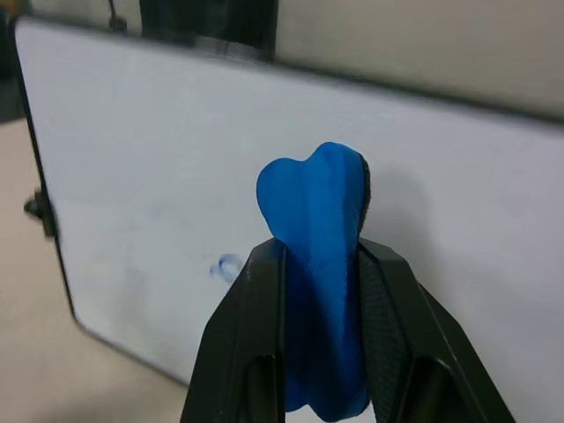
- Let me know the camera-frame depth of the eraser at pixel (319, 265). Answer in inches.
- approx. 3 in
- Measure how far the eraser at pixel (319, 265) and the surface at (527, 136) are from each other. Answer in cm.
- approx. 10 cm
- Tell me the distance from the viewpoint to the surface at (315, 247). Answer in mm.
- approx. 85 mm
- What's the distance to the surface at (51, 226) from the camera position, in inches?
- approx. 10 in
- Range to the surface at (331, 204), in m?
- approx. 0.09 m
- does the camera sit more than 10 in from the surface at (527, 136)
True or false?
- false
